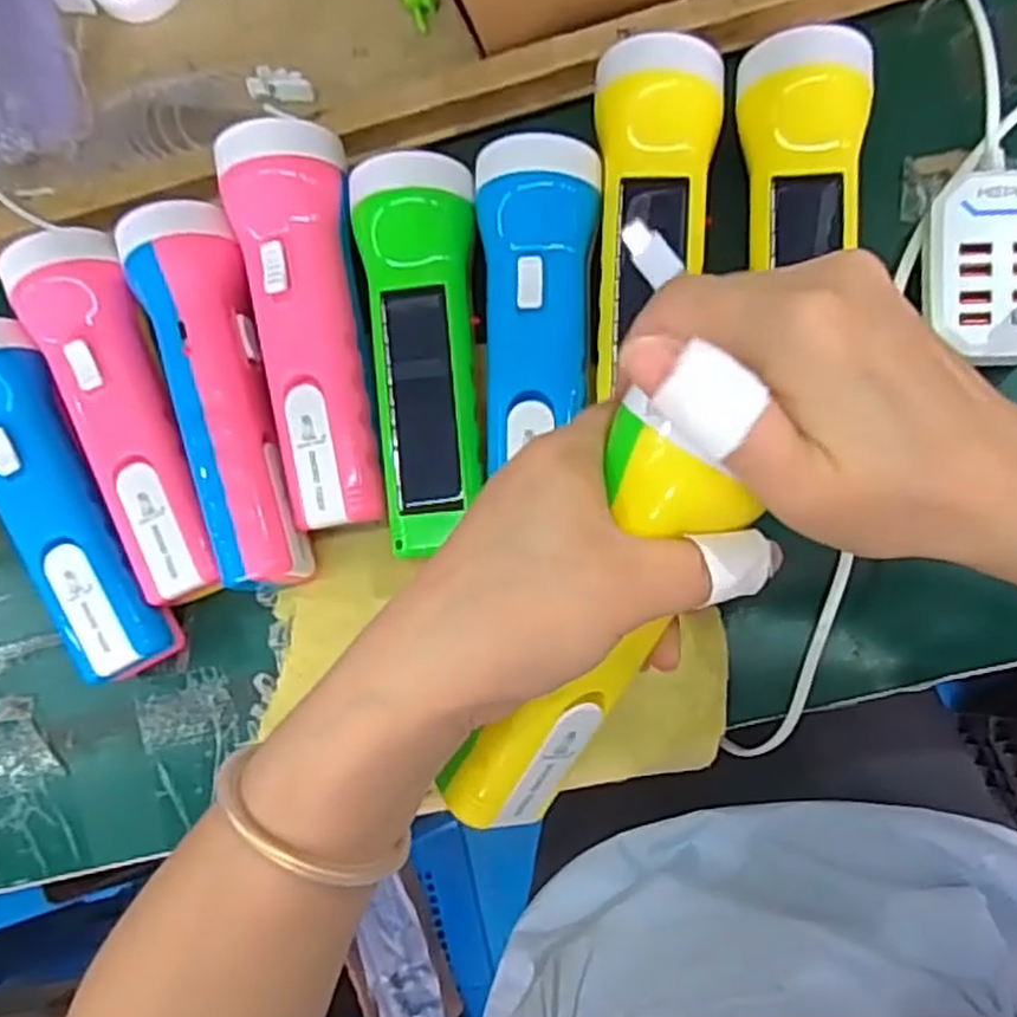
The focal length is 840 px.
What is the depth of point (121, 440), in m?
0.359
